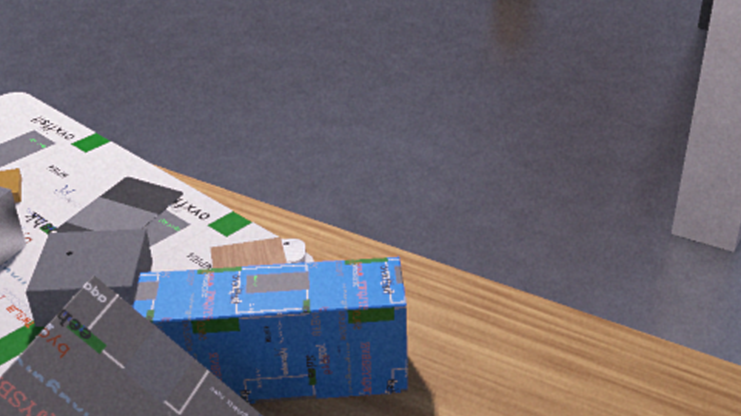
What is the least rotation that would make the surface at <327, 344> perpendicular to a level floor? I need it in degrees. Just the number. 0
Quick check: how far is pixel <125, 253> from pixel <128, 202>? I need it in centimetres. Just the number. 10.4
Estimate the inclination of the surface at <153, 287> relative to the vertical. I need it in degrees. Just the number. 90
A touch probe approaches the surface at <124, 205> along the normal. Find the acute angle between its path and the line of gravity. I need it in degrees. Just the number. 0
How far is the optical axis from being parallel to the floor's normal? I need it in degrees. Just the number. 56
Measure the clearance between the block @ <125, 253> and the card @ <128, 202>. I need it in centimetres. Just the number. 0.9
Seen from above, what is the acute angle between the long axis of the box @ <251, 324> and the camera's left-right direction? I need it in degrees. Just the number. 4
